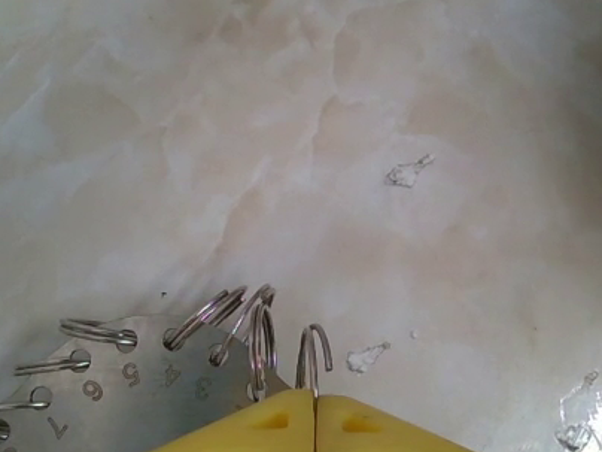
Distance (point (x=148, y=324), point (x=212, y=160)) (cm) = 4.7
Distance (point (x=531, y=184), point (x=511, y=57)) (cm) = 4.3
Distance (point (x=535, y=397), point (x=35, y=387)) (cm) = 11.8
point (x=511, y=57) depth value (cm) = 18.0
